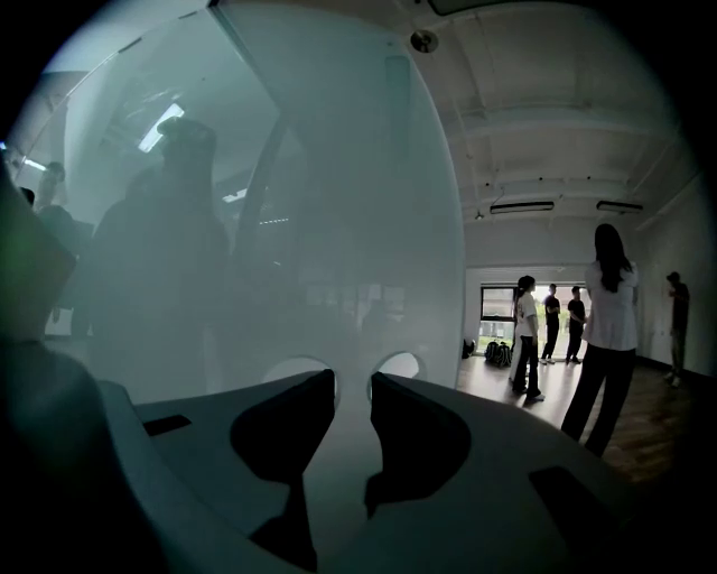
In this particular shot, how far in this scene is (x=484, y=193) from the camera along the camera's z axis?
8.368 feet

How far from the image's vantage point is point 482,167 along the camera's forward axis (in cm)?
212.7

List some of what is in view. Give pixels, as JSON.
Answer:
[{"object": "wooden floor", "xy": [661, 426]}, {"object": "glass door", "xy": [292, 223]}]

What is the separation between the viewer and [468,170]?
2237 mm

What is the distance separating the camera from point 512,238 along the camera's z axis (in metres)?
2.864

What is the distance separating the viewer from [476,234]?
3.341 m

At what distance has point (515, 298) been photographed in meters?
3.261

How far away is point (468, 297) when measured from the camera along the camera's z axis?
3.809 meters

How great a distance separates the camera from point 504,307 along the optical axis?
344.8 centimetres
